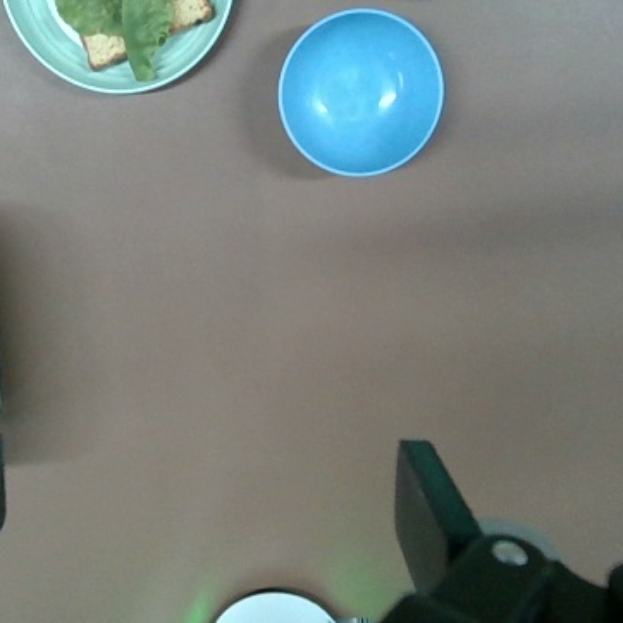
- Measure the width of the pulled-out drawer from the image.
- I don't see the pulled-out drawer anywhere in the frame.
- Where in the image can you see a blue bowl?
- (360, 92)
